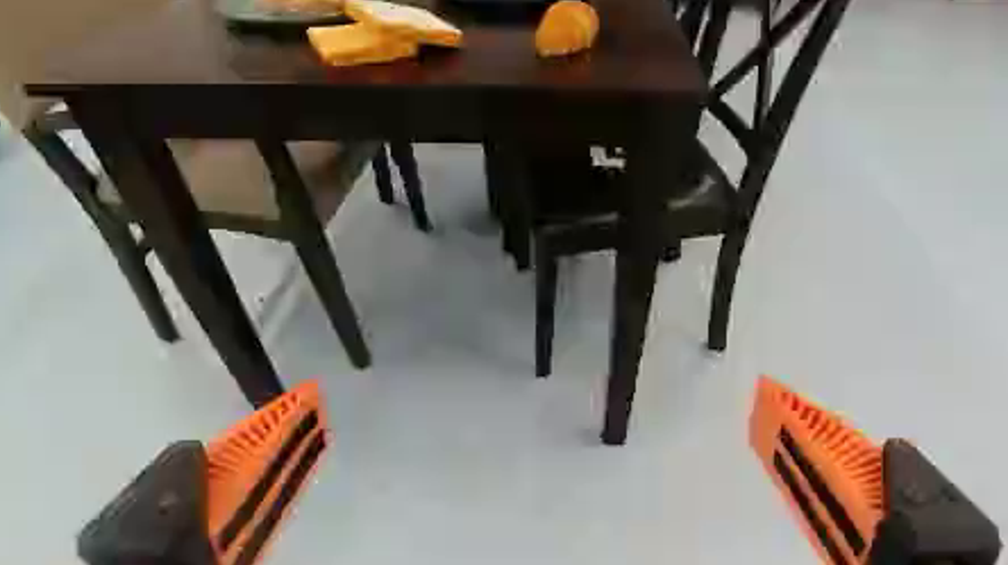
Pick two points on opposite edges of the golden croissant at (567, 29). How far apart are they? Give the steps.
Real size: about 8.0 cm
Endpoints: (536, 29), (598, 29)
Size in the image = 598 - 536 = 62 px
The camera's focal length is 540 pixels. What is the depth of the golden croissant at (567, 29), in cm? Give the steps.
Distance from the camera = focal length * real size / size in the image = 540 * 8.0 / 62 = 69.7 cm
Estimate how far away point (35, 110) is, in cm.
87.8
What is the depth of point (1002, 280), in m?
1.43
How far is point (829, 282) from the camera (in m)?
1.42
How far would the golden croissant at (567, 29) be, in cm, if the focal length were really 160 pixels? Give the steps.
Distance from the camera = focal length * real size / size in the image = 160 * 8.0 / 62 = 20.6 cm
